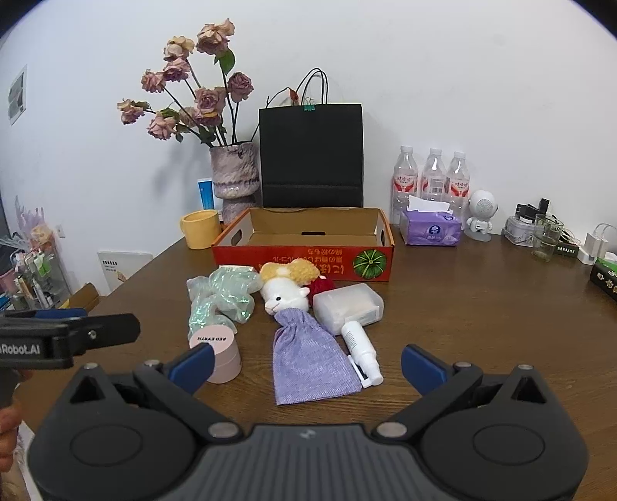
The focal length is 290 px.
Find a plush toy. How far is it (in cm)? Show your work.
Position in the image: (303, 272)
Opposite edges: (261, 268), (319, 273)
Apparent size = sqrt((319 - 261)^2 + (273 - 268)^2) = 58 px
True size ≈ 9.7 cm
Depth = focal length * true size / apparent size = 290 * 9.7 / 58 = 48.5 cm
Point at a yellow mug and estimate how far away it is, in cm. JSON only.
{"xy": [200, 227], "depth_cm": 66.1}
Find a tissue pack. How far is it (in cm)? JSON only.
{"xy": [420, 228], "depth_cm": 62.5}
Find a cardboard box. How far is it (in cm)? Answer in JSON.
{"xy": [253, 235], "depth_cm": 72.9}
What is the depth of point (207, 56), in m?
0.65
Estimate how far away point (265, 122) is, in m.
0.63
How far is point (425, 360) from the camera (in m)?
0.10
